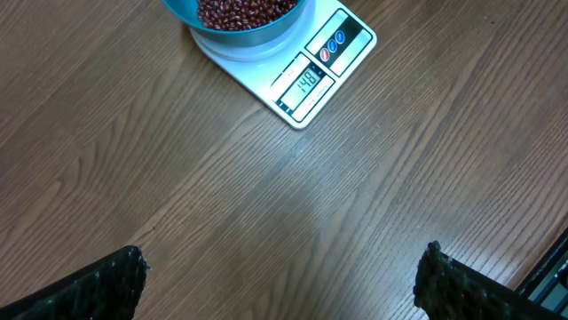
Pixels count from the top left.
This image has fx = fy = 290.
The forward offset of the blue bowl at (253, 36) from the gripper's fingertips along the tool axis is 24.0 cm.
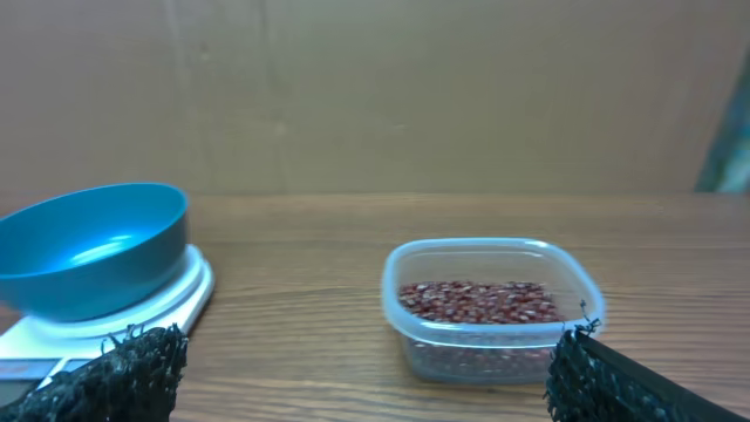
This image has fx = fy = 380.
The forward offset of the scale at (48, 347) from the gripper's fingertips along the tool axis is 16.1 cm.
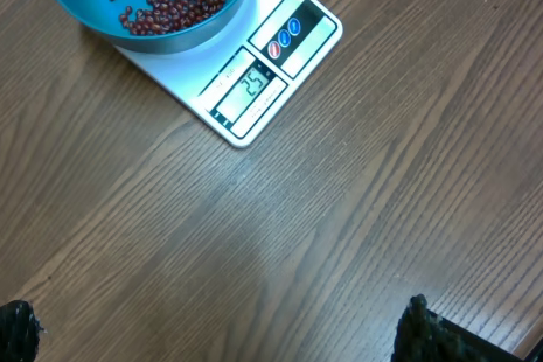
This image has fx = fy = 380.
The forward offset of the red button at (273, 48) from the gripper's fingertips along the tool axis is 29.4 cm.
